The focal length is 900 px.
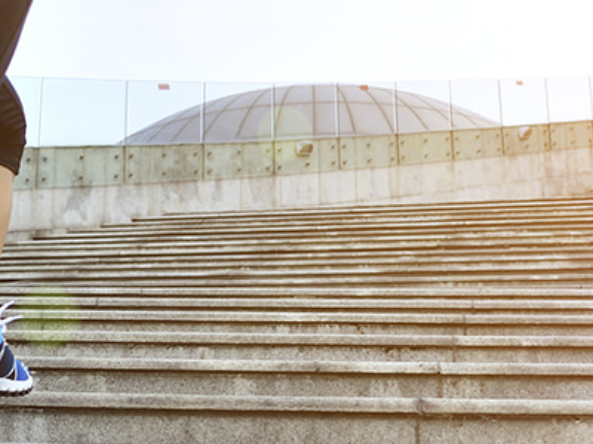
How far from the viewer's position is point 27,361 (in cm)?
328

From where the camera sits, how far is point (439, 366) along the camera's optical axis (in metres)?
3.20

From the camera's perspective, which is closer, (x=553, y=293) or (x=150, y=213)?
(x=553, y=293)

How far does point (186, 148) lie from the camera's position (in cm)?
1369

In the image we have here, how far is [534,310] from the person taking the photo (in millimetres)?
4833

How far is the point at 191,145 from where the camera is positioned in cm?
1382

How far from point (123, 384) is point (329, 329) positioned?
1.22 m

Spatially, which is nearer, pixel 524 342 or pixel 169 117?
pixel 524 342

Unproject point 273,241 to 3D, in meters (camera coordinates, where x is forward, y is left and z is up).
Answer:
(8.36, 0.22, -0.18)

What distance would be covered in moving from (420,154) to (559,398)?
1319 centimetres

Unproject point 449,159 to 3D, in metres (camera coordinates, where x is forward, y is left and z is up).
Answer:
(16.44, -2.75, 1.14)

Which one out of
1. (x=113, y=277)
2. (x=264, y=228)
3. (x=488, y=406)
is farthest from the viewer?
(x=264, y=228)

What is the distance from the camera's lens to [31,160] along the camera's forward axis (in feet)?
39.6

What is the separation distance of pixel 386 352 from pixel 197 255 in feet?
13.9

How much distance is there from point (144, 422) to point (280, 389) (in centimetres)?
62

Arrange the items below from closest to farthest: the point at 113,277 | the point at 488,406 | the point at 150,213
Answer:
the point at 488,406 → the point at 113,277 → the point at 150,213

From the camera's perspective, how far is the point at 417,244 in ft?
24.9

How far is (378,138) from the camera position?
15.7m

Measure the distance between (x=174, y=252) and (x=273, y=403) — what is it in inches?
214

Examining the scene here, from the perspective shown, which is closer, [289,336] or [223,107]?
[289,336]

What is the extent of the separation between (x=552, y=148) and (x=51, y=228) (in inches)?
402

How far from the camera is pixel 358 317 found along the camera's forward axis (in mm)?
4225

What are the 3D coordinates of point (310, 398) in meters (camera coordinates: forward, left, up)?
(2.78, -0.04, -0.54)
